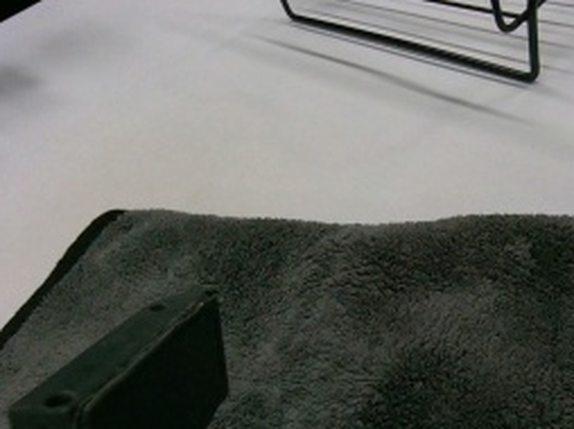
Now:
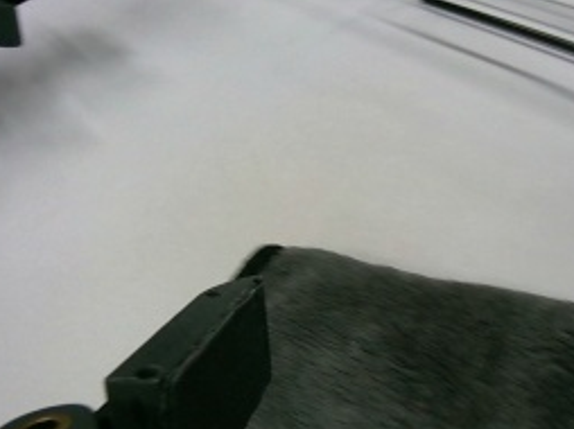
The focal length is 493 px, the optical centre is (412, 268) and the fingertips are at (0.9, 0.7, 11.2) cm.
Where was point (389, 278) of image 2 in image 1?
[205, 220]
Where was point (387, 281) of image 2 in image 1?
[202, 222]
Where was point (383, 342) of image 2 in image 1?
[191, 266]
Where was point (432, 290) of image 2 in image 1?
[236, 224]
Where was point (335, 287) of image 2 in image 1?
[160, 231]
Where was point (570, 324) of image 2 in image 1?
[334, 236]
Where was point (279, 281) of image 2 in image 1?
[119, 233]
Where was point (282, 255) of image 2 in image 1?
[125, 215]
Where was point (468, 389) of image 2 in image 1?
[252, 293]
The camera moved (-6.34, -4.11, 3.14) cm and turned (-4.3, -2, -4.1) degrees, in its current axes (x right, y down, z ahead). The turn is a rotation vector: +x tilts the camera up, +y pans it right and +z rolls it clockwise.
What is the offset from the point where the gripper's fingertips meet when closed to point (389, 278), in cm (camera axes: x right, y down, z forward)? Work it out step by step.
Match in image 1: (205, 220)
Lens distortion: small
Corrected for the turn = (205, 220) rotated by (4.3, 2, 4.1) degrees = (228, 169)
Disparity in x = 228 - 389 = -161 px
Pixels from centre = 228 - 412 = -184 px
Depth = (focal length * move right - pixels from centre * move ahead) / disparity = (493 * (-6.34) - (-184) * 3.14) / (-161) = (-3125.62 - (-577.76)) / (-161) = -2547.86 / (-161) = 15.8 cm
Right of the camera = (x - centre x) * depth / focal length = (389 - 412) * 15.8 / 493 = -0.7 cm
Down from the camera = (y - centre y) * depth / focal length = (278 - 268) * 15.8 / 493 = 0.3 cm
Offset = (right, down, depth) - fingertips = (-0.7, 0.3, 15.8) - (0.9, 0.7, 11.2) = (-1.6, -0.4, 4.6) cm
Is that point where the fingertips would close? no
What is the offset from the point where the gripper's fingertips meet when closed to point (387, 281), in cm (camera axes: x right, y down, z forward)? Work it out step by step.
Match in image 1: (202, 222)
Lens distortion: small
Corrected for the turn = (202, 222) rotated by (4.3, 2, 4.1) degrees = (225, 171)
Disparity in x = 225 - 387 = -162 px
Pixels from centre = 225 - 412 = -187 px
Depth = (focal length * move right - pixels from centre * move ahead) / disparity = (493 * (-6.34) - (-187) * 3.14) / (-162) = (-3125.62 - (-587.18)) / (-162) = -2538.44 / (-162) = 15.7 cm
Right of the camera = (x - centre x) * depth / focal length = (387 - 412) * 15.7 / 493 = -0.8 cm
Down from the camera = (y - centre y) * depth / focal length = (281 - 268) * 15.7 / 493 = 0.4 cm
Offset = (right, down, depth) - fingertips = (-0.8, 0.4, 15.7) - (0.9, 0.7, 11.2) = (-1.7, -0.3, 4.5) cm
Is that point where the fingertips would close? no
